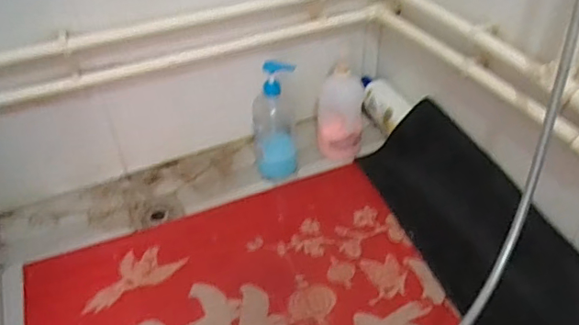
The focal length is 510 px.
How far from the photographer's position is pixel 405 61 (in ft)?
3.842

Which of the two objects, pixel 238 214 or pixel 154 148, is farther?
pixel 154 148

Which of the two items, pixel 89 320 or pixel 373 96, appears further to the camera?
pixel 373 96

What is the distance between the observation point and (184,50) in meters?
1.087

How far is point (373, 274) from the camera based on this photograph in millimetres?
928

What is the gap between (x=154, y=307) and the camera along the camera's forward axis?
887 mm

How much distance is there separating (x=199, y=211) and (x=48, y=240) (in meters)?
0.301

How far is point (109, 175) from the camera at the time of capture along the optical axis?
1.138 m

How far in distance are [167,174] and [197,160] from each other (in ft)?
0.269

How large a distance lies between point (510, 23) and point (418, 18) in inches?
7.12

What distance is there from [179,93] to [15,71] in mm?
331

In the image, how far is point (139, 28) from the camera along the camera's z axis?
3.345 ft

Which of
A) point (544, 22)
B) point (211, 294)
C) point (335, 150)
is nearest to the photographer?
point (544, 22)

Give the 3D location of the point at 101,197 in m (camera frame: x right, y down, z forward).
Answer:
(-0.406, 0.076, 1.100)

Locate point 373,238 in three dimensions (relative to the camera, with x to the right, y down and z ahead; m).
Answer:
(0.164, 0.147, 0.991)

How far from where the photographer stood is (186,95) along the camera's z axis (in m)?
1.150

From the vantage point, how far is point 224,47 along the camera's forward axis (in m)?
1.124

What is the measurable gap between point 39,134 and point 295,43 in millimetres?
570

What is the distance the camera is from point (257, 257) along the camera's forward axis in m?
0.958

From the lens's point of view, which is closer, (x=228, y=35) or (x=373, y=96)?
(x=228, y=35)

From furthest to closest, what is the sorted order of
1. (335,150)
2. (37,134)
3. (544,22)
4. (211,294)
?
(335,150) → (37,134) → (211,294) → (544,22)

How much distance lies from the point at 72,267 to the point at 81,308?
0.102 metres

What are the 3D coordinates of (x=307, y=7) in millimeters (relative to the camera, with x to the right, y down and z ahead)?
(40, -336, 1108)
